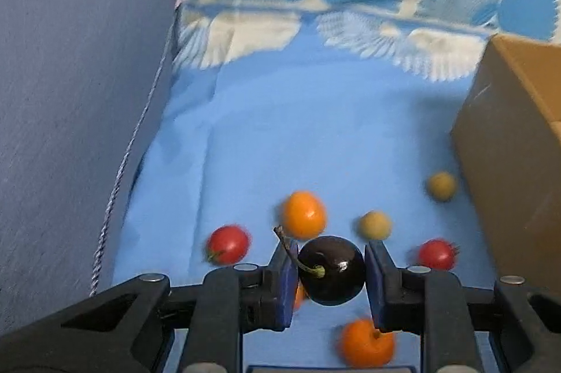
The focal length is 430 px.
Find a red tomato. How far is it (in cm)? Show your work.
Location: (228, 245)
Edge pixels: (207, 244), (249, 244)
Size in the image = 249 - 207 = 42 px
Actual size ≈ 3.3 cm
Depth = focal length · actual size / size in the image = 430 · 3.3 / 42 = 33.8 cm
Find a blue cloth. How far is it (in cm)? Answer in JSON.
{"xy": [42, 89], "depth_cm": 23.5}
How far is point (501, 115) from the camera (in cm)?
38.3
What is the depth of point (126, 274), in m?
0.31
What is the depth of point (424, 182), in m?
0.44
